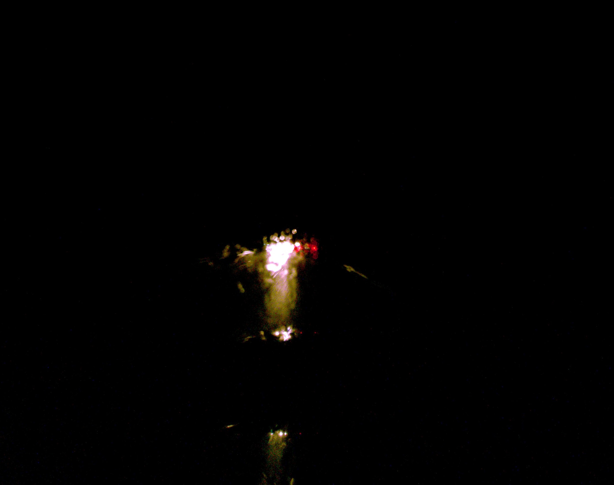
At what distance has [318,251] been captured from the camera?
77.1ft

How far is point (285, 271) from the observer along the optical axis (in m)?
12.1

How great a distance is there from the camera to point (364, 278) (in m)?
9.15

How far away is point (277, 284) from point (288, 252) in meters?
24.3

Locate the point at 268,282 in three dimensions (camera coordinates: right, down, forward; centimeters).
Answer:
(-160, 156, 869)

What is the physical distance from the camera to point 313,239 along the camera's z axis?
2336 centimetres

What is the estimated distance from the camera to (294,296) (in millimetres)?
6617

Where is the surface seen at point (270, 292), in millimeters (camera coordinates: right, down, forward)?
(-1215, 1517, 6911)

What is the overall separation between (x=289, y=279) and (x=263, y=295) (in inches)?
105

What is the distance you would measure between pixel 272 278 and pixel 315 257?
44.3 feet

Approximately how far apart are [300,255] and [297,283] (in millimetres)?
14918

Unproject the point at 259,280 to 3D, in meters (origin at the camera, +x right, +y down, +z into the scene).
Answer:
(-2.09, 1.58, 9.36)

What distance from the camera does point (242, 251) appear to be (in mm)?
40267

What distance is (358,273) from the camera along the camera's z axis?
391 inches

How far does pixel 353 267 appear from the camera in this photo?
12161 millimetres

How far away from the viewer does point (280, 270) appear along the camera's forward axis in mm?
12424
